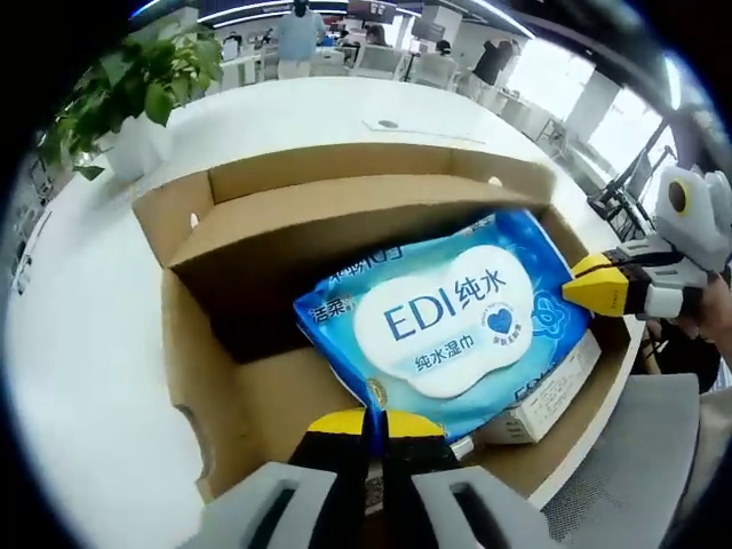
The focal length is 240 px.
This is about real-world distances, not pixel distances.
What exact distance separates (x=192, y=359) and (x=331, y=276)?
8.3cm

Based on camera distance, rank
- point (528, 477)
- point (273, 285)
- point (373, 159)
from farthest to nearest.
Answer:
1. point (373, 159)
2. point (273, 285)
3. point (528, 477)

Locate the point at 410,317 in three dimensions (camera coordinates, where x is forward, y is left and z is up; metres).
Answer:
(0.122, -0.017, -0.010)

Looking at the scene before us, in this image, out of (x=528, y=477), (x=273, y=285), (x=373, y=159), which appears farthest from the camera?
(x=373, y=159)

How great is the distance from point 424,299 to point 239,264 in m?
0.097

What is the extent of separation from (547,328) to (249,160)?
281 mm

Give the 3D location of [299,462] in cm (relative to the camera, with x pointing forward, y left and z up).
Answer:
(6.3, 2.6, -5.4)

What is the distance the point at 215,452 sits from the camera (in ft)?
0.223

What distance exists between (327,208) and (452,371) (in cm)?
10.3

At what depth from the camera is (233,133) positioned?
30.0 cm

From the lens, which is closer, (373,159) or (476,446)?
(476,446)

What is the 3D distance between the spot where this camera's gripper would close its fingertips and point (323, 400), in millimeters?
45

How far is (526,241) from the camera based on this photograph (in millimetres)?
138

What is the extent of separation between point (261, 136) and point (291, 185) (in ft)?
0.667

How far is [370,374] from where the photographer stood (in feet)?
0.372

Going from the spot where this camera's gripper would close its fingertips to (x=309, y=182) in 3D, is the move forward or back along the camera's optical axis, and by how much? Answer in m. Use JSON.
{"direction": "forward", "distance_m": 0.097}

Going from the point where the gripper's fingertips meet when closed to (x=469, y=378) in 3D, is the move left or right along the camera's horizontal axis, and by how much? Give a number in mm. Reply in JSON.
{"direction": "right", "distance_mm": 48}

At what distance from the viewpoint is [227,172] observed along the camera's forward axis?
177 mm

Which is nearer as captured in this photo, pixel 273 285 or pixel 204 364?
pixel 204 364

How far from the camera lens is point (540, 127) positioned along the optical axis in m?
2.705

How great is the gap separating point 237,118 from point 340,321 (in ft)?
1.715

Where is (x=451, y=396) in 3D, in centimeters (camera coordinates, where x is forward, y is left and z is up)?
(10.7, -3.6, -4.8)

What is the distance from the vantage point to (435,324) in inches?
4.73

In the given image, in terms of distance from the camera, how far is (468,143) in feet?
1.347

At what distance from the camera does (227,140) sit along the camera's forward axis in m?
0.287

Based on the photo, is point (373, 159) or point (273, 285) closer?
point (273, 285)

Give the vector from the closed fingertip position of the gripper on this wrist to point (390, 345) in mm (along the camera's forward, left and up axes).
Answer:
(-7, -9, 27)
